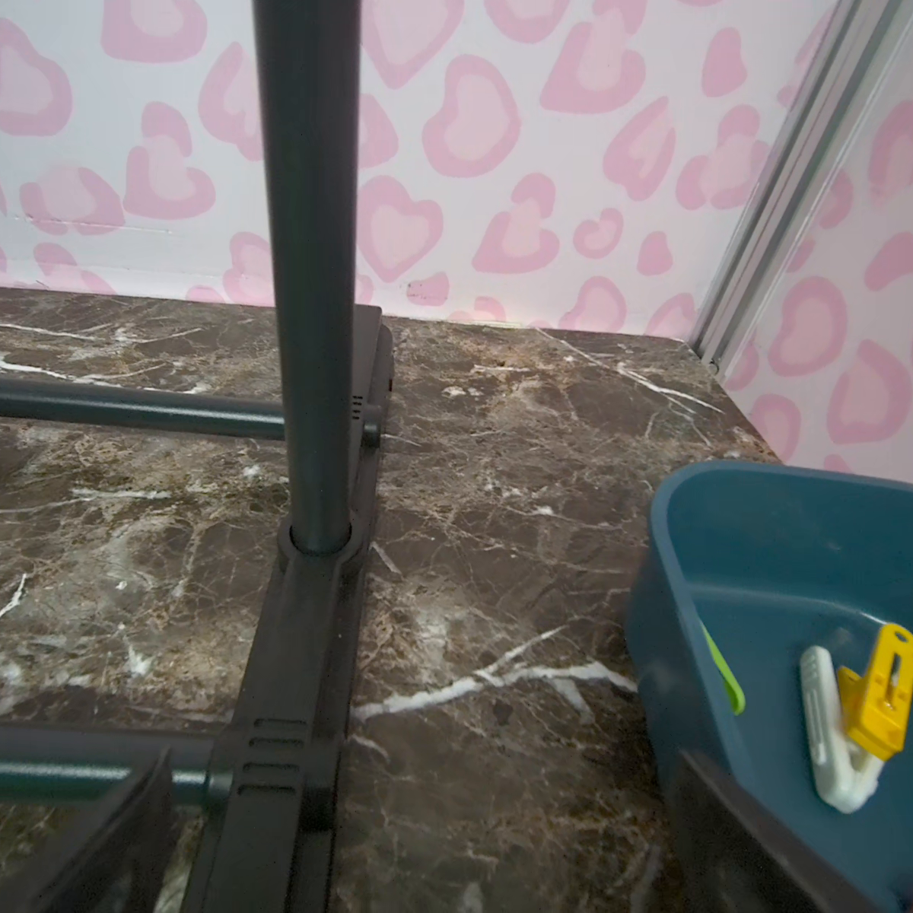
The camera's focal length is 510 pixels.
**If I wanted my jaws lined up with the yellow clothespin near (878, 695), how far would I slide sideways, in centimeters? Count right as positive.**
+16.3

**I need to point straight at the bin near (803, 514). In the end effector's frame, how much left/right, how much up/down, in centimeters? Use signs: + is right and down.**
[+16.4, +3.1]

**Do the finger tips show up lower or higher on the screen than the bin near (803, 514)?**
lower

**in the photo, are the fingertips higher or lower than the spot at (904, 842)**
higher

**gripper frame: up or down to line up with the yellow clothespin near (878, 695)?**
down

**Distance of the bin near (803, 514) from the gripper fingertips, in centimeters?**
21.0

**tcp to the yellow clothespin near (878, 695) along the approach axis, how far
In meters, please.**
0.067

